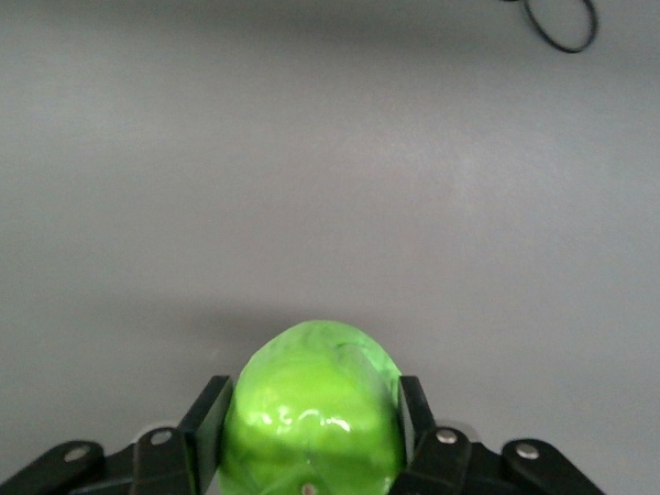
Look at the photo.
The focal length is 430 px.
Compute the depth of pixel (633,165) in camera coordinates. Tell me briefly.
The distance from the camera to pixel (633,165) is 37.7 cm.
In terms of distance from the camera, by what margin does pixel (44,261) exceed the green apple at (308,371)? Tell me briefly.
How much farther pixel (44,261) is than the green apple at (308,371) from the camera: 28.5 cm.
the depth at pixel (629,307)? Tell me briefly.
The range from the camera to pixel (629,307) is 38.6 cm.
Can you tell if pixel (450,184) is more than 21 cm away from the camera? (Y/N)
Y
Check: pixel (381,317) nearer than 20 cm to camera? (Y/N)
N
